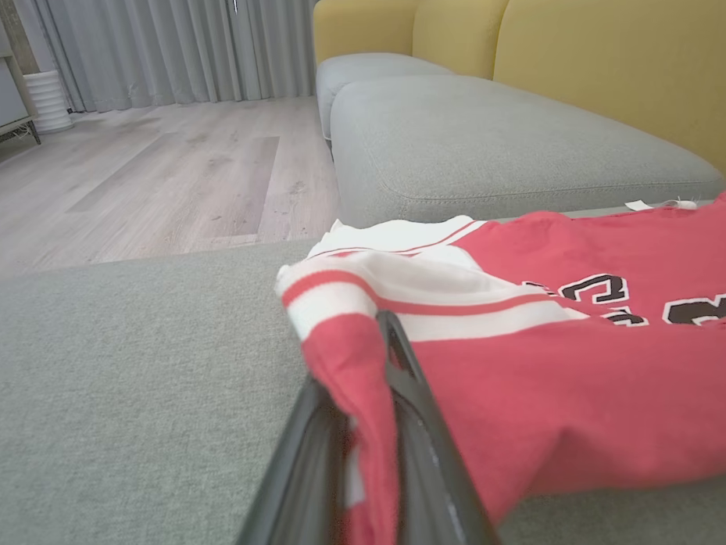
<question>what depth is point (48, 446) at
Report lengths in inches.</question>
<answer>6.3 in</answer>
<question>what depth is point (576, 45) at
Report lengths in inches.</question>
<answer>37.9 in</answer>
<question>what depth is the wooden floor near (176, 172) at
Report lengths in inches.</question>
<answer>66.2 in</answer>
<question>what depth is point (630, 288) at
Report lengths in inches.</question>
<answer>8.8 in</answer>
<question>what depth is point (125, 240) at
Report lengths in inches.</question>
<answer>45.5 in</answer>
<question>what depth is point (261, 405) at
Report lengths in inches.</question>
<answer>6.8 in</answer>
